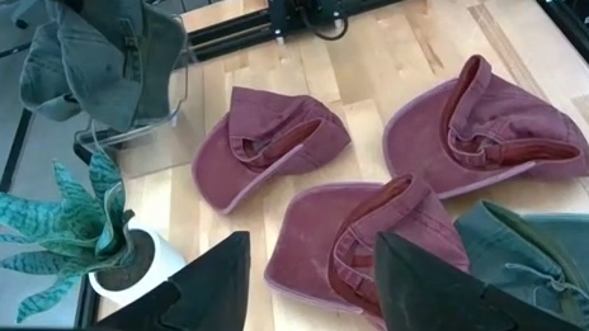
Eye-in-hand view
How far is the plant at (76, 220) laterally from where the fingertips are? left: 0.219 m
Project the fingertip-to-plant at (76, 220) vector onto the approach axis: how long is it? 0.289 m
